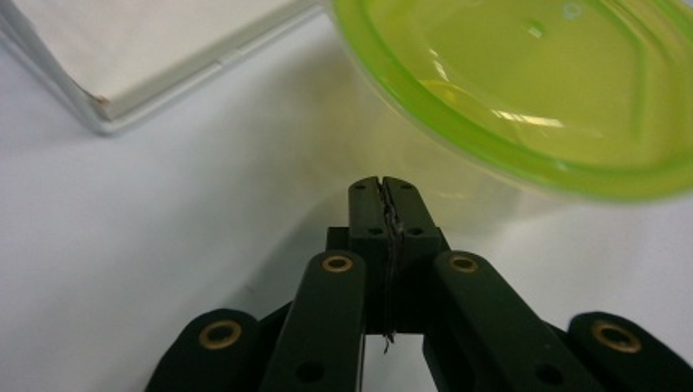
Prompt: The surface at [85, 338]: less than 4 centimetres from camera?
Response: no

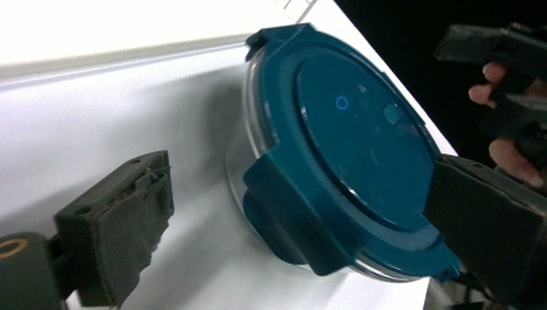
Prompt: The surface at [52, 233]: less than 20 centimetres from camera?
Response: yes

